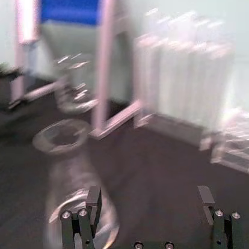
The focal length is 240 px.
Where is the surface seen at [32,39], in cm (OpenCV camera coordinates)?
(-19.7, -18.2, 51.5)

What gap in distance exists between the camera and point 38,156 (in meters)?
0.435

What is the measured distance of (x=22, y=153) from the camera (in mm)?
443

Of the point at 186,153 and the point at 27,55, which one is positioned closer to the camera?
the point at 186,153

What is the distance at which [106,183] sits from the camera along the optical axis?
37.0cm

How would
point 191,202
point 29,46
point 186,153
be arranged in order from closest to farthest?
1. point 191,202
2. point 186,153
3. point 29,46

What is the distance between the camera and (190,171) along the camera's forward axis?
38.2cm

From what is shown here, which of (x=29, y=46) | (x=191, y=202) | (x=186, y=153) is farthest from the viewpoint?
(x=29, y=46)

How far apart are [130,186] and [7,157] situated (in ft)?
0.756

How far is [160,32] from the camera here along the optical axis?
40.9cm

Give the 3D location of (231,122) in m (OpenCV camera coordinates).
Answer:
(0.204, -0.004, 0.441)

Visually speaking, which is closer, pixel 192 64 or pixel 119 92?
pixel 192 64

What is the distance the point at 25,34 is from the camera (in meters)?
0.515

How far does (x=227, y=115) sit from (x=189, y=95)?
84mm

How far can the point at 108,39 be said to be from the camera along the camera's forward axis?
0.412 metres

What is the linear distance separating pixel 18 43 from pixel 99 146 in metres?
0.319

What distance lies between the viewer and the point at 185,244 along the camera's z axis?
281mm

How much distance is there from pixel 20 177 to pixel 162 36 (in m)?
0.334

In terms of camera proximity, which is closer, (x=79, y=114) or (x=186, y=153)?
(x=186, y=153)

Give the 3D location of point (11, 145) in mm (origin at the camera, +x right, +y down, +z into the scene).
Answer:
(-216, 39, 465)

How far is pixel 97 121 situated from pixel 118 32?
0.171 m

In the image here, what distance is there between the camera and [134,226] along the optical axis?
11.99 inches

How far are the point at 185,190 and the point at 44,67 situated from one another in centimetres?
61.9
